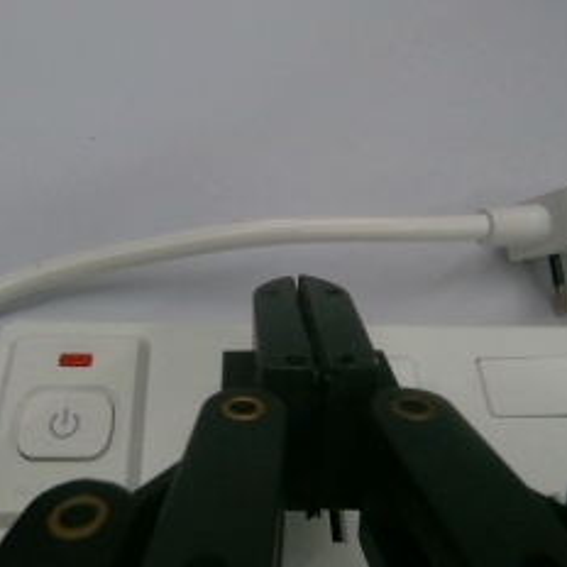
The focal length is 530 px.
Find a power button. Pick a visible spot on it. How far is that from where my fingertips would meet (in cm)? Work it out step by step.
Where the fingertips would meet: pixel (287, 328), depth ≈ 11.4 cm
Power button: pixel (67, 416), depth ≈ 10.3 cm
Ahead = object depth - fingertip depth = 10.3 - 11.4 = -1.1 cm
Right of the fingertips ≈ -4.4 cm
Down from the fingertips ≈ 1.6 cm
Distance = sqrt(ahead^2 + right^2 + down^2) = sqrt((-1.1)^2 + (-4.4)^2 + 1.6^2) = 4.8 cm
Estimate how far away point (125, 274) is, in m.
0.156
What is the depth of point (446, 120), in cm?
20.0
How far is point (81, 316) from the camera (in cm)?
14.6
